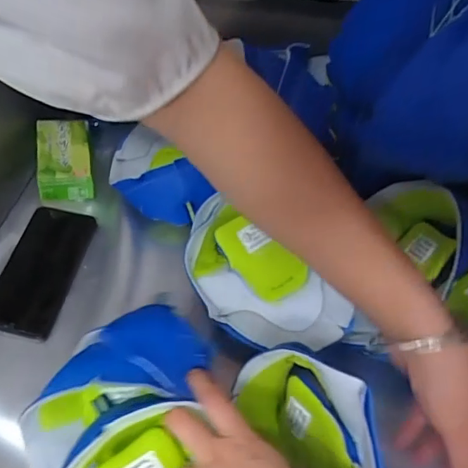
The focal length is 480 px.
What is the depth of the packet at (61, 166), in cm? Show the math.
Opposite edges: (65, 119), (65, 202)
Actual size ≈ 10.5 cm
Size in the image = 202 - 119 = 83 px
Distance = focal length * actual size / size in the image = 480 * 10.5 / 83 = 60.7 cm
